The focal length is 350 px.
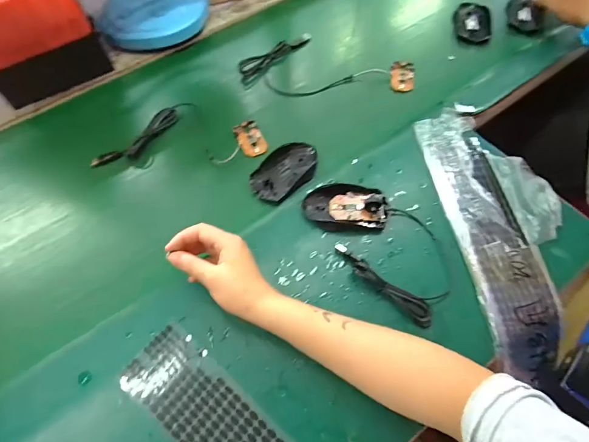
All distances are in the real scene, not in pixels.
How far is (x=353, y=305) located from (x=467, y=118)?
13.65 inches

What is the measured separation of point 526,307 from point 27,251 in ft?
2.058

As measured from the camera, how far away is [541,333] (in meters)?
0.395

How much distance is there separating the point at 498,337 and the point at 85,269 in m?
0.508

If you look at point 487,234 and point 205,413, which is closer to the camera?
point 205,413

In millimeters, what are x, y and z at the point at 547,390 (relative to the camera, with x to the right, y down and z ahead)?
(284, 190, 392)

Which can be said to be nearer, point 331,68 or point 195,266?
point 195,266

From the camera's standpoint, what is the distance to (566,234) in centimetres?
45.2

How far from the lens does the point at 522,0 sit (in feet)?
2.306

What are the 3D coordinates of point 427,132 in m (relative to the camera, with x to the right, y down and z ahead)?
(0.200, -0.133, 0.526)

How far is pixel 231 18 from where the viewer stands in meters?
0.712

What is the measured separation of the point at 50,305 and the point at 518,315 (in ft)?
1.844

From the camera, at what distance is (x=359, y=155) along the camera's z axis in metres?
0.533

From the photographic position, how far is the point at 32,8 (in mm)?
469

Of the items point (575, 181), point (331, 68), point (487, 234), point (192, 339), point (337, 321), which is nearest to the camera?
point (337, 321)

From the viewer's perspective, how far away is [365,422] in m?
0.364

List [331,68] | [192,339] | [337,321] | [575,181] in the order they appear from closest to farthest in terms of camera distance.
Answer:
[337,321]
[192,339]
[575,181]
[331,68]

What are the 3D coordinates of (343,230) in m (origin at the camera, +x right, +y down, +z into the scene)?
(0.065, 0.012, 0.459)

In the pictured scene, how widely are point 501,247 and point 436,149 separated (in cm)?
16.5

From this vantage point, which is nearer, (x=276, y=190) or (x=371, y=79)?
(x=276, y=190)

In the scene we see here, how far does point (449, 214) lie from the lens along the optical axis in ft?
1.522

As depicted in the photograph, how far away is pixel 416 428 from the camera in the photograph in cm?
35.4

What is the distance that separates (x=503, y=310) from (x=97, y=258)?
1.667 ft
